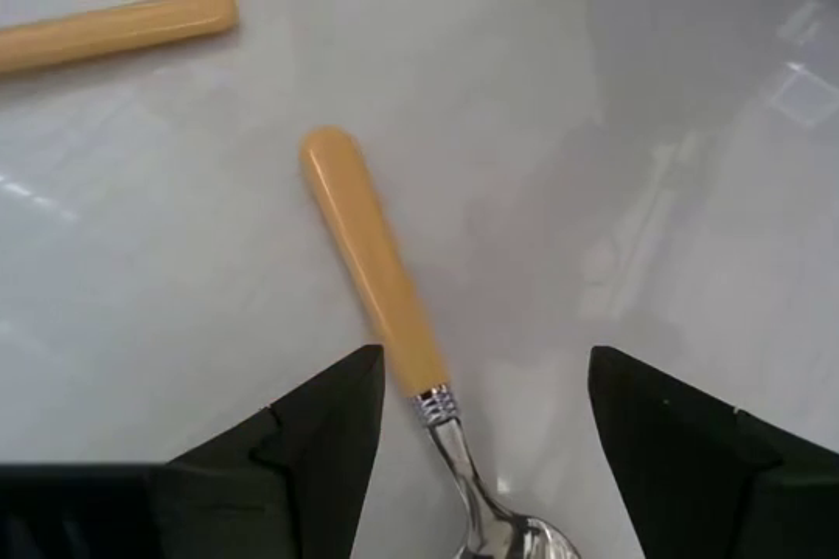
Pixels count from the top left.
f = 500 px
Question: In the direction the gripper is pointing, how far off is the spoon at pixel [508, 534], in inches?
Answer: 0.2

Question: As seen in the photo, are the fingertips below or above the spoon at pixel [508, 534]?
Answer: Above.

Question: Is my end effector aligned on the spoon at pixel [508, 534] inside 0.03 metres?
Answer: No.

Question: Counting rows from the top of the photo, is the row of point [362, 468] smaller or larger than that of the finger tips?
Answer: Larger.

